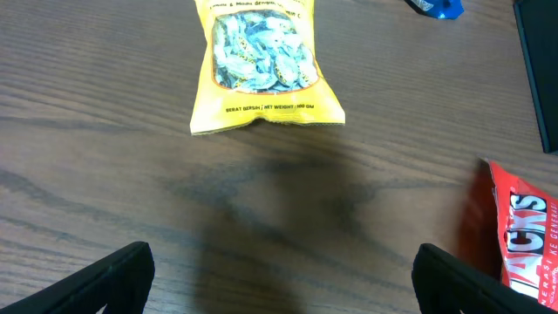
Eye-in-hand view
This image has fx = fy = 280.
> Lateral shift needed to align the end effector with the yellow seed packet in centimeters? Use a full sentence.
The off-center distance of the yellow seed packet from the gripper centerline is 1.3 cm to the left.
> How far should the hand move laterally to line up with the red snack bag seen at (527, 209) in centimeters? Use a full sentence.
In the left-right direction, the red snack bag is displaced from the claw by 16.7 cm to the right.
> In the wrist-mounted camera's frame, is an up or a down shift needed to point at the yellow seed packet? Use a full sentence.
For the fingers to point right at the yellow seed packet, the wrist-cam view says move up.
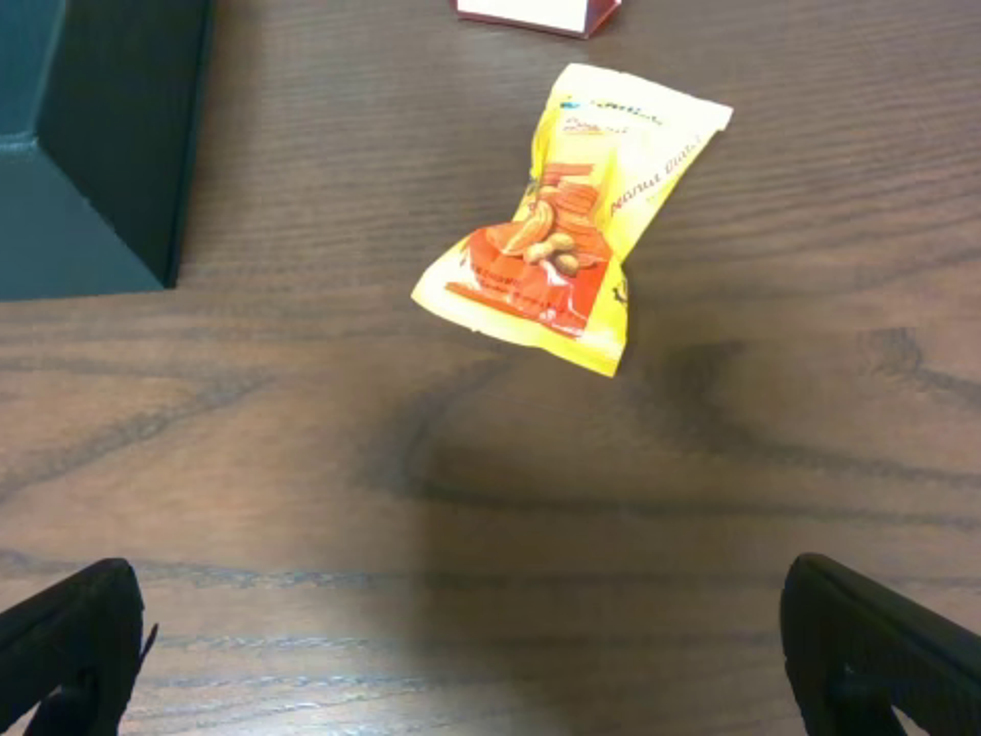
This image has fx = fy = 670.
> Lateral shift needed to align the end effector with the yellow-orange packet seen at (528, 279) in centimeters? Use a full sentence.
The off-center distance of the yellow-orange packet from the gripper centerline is 2.2 cm to the right.
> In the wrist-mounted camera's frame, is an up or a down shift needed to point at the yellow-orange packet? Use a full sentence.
For the fingers to point right at the yellow-orange packet, the wrist-cam view says move up.
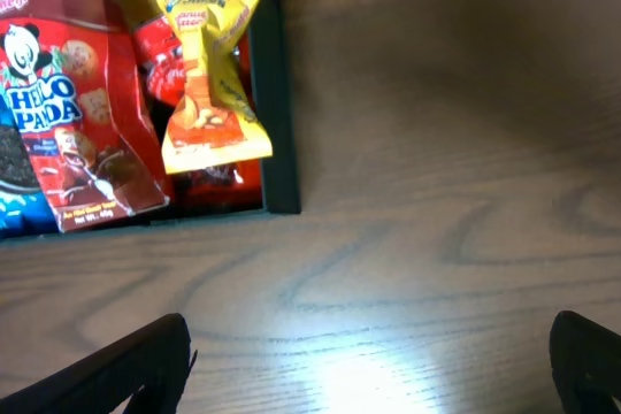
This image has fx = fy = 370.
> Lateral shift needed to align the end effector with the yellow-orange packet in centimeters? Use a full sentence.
The off-center distance of the yellow-orange packet from the gripper centerline is 8.6 cm to the left.
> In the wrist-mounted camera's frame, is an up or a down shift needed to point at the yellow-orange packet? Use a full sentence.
For the fingers to point right at the yellow-orange packet, the wrist-cam view says move up.
